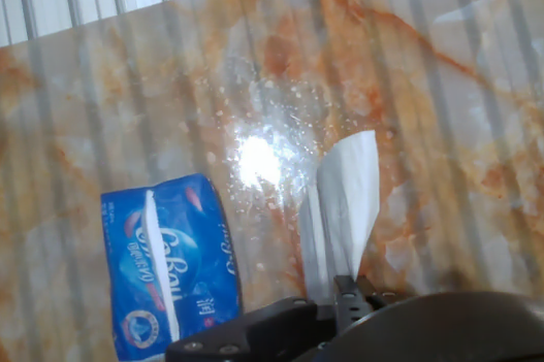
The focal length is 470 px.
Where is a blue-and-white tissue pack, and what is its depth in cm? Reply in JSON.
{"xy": [167, 241], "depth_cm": 37.0}
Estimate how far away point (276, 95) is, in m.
0.439
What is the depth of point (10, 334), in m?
0.428
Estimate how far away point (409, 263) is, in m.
0.422
